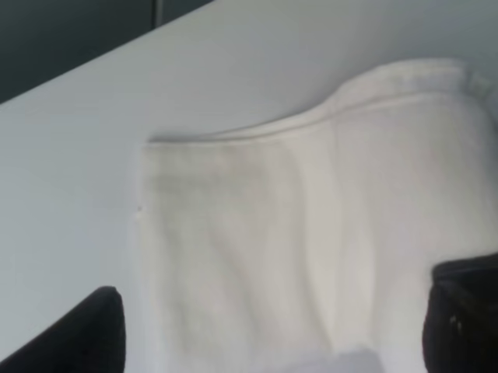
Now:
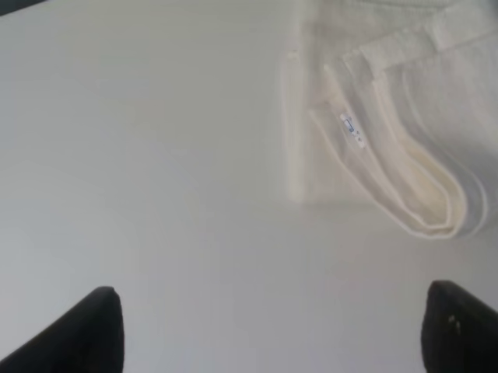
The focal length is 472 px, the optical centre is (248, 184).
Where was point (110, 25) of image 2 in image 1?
out of view
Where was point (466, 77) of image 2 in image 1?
[326, 218]
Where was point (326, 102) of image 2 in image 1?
[186, 267]
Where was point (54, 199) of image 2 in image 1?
out of view
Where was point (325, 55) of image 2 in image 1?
[176, 213]
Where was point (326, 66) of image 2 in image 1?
[179, 227]
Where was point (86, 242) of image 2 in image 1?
out of view
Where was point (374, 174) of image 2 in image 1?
[253, 344]
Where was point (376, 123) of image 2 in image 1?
[244, 286]
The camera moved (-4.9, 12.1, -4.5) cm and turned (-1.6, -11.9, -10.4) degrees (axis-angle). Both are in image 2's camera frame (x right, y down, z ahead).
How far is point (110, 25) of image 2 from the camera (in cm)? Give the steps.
Match in image 1: out of view, so can't triangulate
Depth ~ 42.6 cm
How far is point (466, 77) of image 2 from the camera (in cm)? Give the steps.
Match in image 1: (326, 218)
Lens distortion: small
Without the rotation = (326, 218) rotated by (1.6, 11.9, 10.4) degrees = (424, 230)
Parallax in y = 230 - 77 = 153 px
Pixels from centre = 230 - 184 = 46 px
Depth = (focal length * move down - pixels from centre * move ahead) / parallax = (472 * 12.1 - 46 * (-4.5)) / 153 = (5711.2 - (-207)) / 153 = 5918.2 / 153 = 38.7 cm
